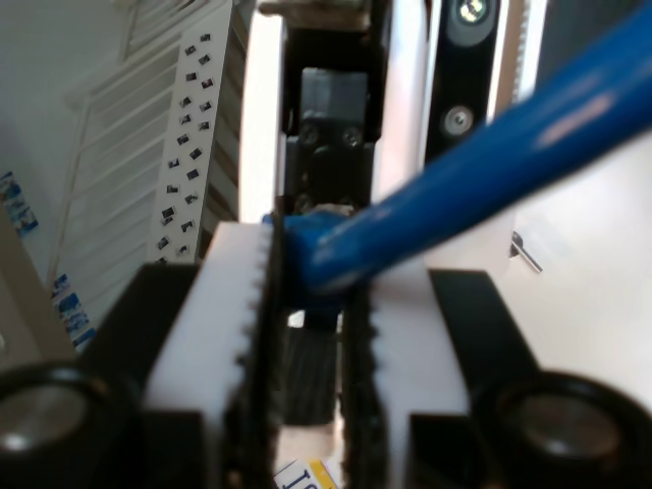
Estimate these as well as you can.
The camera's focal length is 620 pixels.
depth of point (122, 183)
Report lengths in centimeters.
333.2 cm

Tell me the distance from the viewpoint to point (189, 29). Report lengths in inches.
132.7 in

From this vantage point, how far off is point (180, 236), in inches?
132.3 in

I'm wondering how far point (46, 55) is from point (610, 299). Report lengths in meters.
3.056 m

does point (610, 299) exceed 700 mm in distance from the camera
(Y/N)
Y

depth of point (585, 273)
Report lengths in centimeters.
140.8 cm

